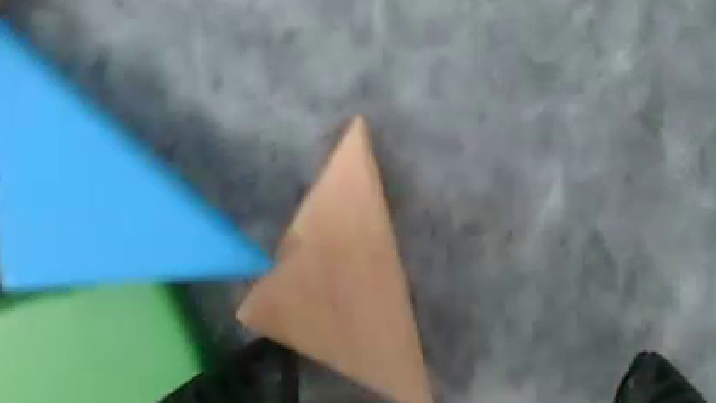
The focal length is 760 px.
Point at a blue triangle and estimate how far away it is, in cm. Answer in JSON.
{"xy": [90, 210], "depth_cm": 10.2}
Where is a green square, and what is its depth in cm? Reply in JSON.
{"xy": [48, 373], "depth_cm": 11.2}
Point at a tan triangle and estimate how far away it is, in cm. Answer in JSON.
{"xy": [332, 300], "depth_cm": 11.2}
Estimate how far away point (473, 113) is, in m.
0.11
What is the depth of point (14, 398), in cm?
11.3
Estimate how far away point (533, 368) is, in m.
0.12
